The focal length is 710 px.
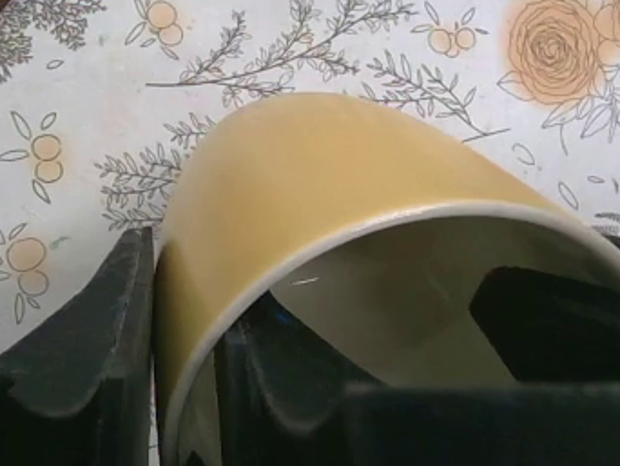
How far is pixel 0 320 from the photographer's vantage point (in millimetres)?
227

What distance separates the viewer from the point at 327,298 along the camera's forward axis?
0.173 metres

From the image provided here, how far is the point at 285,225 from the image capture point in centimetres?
10.3

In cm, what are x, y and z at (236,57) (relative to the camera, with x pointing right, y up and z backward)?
(-2.6, 6.2, -24.7)

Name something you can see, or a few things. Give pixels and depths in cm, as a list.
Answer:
- yellow cup [356,184]: 10.9 cm

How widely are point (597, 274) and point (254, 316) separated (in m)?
0.055

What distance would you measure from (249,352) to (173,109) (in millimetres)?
168

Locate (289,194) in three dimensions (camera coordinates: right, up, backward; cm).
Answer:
(-0.3, 0.6, -11.2)

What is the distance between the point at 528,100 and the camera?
0.285 m

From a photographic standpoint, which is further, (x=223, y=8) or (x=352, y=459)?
(x=223, y=8)

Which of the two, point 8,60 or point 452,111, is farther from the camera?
point 452,111

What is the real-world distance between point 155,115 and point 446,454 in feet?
0.721

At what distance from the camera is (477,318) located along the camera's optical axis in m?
0.140

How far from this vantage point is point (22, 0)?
0.730ft

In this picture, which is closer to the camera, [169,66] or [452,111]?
[169,66]

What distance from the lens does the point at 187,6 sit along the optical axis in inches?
9.47

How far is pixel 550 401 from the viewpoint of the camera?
0.119 feet

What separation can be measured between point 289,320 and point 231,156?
0.051 m
